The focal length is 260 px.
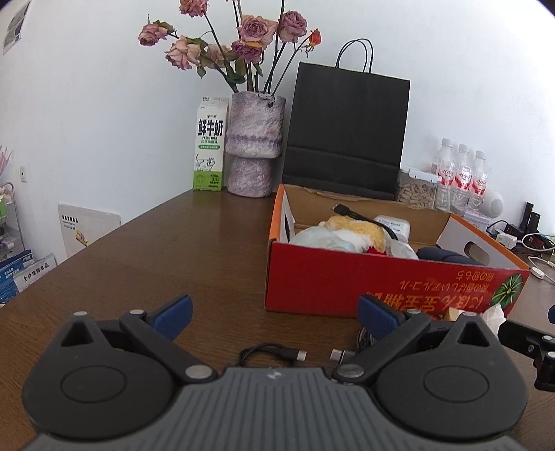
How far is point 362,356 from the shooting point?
0.215 ft

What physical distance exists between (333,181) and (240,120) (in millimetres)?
244

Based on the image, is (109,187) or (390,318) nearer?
(390,318)

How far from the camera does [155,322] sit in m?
0.093

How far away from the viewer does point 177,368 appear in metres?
0.059

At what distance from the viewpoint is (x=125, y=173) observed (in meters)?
0.751

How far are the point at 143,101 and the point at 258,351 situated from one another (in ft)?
2.606

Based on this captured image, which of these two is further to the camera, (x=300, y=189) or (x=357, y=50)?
(x=357, y=50)

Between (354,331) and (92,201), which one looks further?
(92,201)

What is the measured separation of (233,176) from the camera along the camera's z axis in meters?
0.597

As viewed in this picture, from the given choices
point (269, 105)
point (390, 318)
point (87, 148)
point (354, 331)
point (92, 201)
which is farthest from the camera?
point (92, 201)

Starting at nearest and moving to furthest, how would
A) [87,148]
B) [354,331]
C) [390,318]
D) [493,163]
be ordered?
[390,318] → [354,331] → [493,163] → [87,148]

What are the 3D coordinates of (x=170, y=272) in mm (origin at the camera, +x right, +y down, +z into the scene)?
(-117, 45, 271)

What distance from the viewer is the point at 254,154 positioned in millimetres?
547

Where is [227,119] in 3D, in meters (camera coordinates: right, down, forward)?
(-0.115, -0.268, 0.566)

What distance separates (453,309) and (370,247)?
12.2cm

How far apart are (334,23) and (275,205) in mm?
581

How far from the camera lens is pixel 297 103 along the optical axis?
509 mm

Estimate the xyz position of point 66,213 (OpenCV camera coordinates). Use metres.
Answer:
(-0.914, -0.081, 0.857)

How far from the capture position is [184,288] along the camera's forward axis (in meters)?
0.250

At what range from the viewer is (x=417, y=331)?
0.076 m

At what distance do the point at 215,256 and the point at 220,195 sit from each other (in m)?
0.300

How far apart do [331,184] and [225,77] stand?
0.338 metres
